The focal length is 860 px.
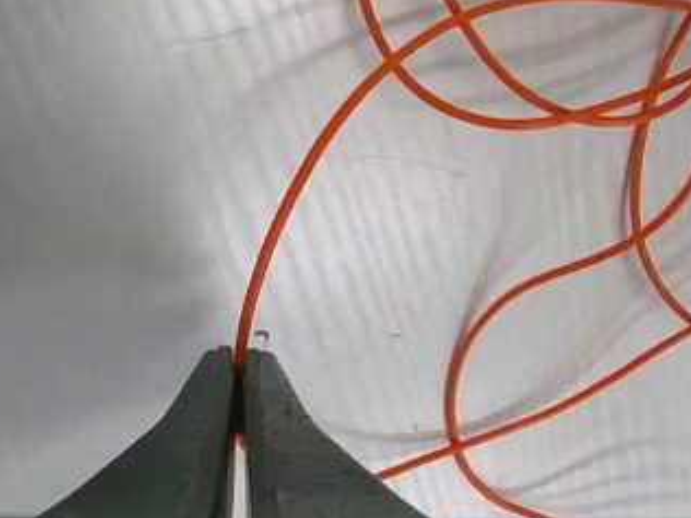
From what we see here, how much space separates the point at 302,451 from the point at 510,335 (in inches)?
3.82

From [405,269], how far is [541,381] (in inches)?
1.73

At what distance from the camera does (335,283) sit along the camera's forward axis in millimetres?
169

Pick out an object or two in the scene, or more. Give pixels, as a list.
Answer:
- red-orange cable [280,226]

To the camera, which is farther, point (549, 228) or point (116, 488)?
point (549, 228)

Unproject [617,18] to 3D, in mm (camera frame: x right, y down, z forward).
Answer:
(52, -46, 171)

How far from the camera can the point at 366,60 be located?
157 mm

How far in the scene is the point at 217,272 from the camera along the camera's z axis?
0.527 feet

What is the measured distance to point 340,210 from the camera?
0.165 meters

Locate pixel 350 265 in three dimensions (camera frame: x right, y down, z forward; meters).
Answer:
(0.001, 0.001, 0.169)

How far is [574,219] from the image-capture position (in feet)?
0.598

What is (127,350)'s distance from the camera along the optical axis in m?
0.160

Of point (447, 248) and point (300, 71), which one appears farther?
point (447, 248)

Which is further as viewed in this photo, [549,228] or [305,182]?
[549,228]

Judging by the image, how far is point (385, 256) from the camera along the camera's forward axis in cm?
17.1

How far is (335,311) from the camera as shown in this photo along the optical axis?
171 millimetres

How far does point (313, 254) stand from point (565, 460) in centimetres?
8.2

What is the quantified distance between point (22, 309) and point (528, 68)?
4.13 inches
